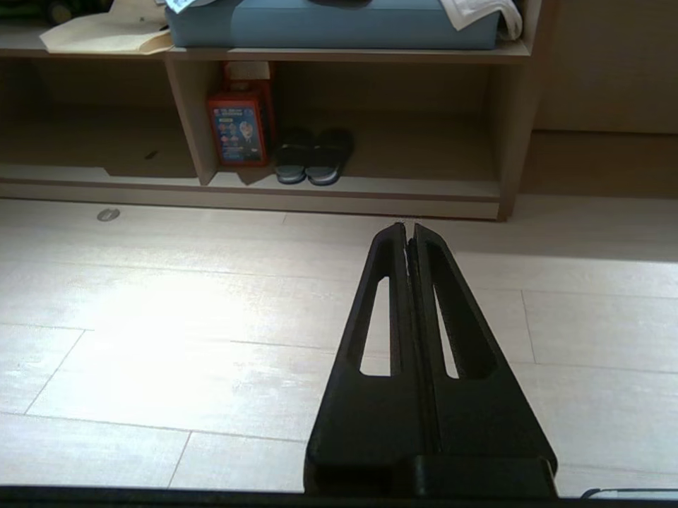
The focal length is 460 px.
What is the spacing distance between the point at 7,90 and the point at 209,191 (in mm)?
879

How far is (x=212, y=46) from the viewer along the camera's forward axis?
104.0 cm

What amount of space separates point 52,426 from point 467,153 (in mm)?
1176

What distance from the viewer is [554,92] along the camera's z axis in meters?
1.46

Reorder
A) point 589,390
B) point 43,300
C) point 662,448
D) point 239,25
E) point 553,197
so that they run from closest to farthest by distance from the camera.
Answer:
point 662,448, point 589,390, point 239,25, point 43,300, point 553,197

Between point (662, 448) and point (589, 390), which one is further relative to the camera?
point (589, 390)

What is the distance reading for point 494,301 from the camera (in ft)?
3.27

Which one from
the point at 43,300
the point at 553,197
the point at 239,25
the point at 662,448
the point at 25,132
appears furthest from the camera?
the point at 25,132

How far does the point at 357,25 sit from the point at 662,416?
0.95 metres

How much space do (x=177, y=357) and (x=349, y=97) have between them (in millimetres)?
1032

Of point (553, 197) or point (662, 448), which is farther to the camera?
point (553, 197)

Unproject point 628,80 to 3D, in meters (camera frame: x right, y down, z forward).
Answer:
(0.915, -0.548, 1.398)

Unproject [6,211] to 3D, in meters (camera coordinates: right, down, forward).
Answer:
(-0.946, -0.122, 1.365)

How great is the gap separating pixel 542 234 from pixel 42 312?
3.927ft

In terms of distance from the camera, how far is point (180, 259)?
3.814 feet

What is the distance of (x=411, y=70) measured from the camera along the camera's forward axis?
145.7 cm

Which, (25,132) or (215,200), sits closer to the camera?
(215,200)

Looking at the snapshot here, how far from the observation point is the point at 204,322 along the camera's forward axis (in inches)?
39.78

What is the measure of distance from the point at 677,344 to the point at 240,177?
1112 mm

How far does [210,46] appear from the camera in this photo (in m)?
1.04

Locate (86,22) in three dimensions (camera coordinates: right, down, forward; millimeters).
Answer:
(-624, -574, 1181)

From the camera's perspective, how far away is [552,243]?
1.12 metres

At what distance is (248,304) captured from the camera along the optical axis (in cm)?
104.0
